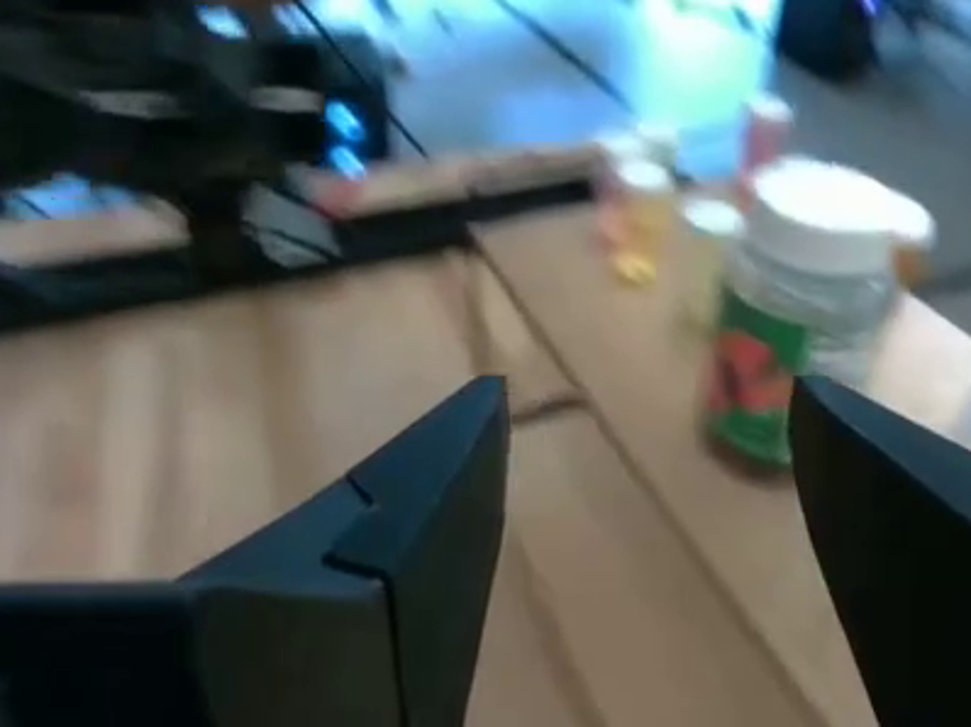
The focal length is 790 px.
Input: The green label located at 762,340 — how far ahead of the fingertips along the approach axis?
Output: 151mm or so.
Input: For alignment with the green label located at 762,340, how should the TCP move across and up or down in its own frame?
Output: It's 47mm to the right and 59mm down.
